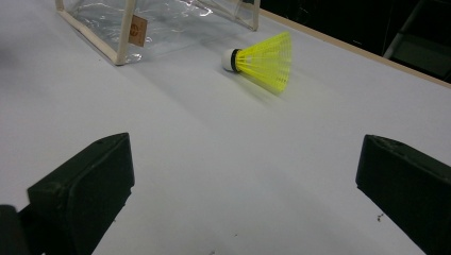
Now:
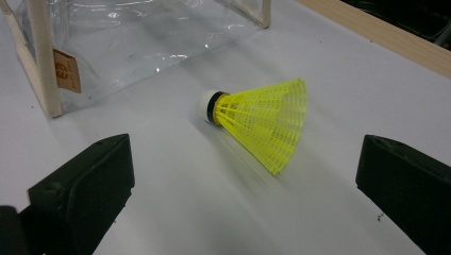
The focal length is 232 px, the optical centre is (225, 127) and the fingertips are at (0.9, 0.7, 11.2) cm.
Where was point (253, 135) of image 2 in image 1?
[263, 69]
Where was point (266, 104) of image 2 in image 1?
[270, 50]
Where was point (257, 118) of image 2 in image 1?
[265, 59]
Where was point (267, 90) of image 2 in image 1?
[269, 42]
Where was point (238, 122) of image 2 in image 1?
[253, 64]
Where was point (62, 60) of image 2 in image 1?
[137, 21]
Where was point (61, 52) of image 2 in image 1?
[137, 16]
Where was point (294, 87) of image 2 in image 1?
[285, 37]
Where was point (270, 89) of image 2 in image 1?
[271, 41]
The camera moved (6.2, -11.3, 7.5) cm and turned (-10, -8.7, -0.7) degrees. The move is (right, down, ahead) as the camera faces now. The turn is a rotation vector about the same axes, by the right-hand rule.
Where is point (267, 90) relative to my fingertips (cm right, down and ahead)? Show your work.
In image 1: (269, 42)
Lens distortion: small
Without the rotation = (269, 42) rotated by (10, 8.7, 0.7) degrees = (314, -12)
Shift in y = -12 - 90 = -102 px
Pixels from centre = -12 - 127 = -139 px
Depth = (focal length * move down - pixels from centre * move ahead) / shift = (232 * (-11.3) - (-139) * 7.5) / (-102) = (-2621.6 - (-1042.5)) / (-102) = -1579.1 / (-102) = 15.5 cm
Right of the camera = (x - centre x) * depth / focal length = (267 - 225) * 15.5 / 232 = 2.8 cm
Down from the camera = (y - centre y) * depth / focal length = (90 - 127) * 15.5 / 232 = -2.5 cm
From the fingertips = (right, down, depth) - fingertips = (2.8, -2.5, 15.5) - (0.9, 0.7, 11.2) = (1.9, -3.2, 4.3) cm
Between the fingers? no
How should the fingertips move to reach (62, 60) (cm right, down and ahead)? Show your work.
In image 1: (137, 21)
Lens distortion: small
Without the rotation = (137, 21) rotated by (10, 8.7, 0.7) degrees = (170, -27)
Shift in x = 170 - 62 = 108 px
Pixels from centre = 170 - 225 = -55 px
Depth = (focal length * move right - pixels from centre * move ahead) / shift = (232 * 6.2 - (-55) * 7.5) / 108 = (1438.4 - (-412.5)) / 108 = 1850.9 / 108 = 17.1 cm
Right of the camera = (x - centre x) * depth / focal length = (62 - 225) * 17.1 / 232 = -12.0 cm
Down from the camera = (y - centre y) * depth / focal length = (60 - 127) * 17.1 / 232 = -4.9 cm
From the fingertips = (right, down, depth) - fingertips = (-12.0, -4.9, 17.1) - (0.9, 0.7, 11.2) = (-12.9, -5.6, 5.9) cm
Between the fingers? no
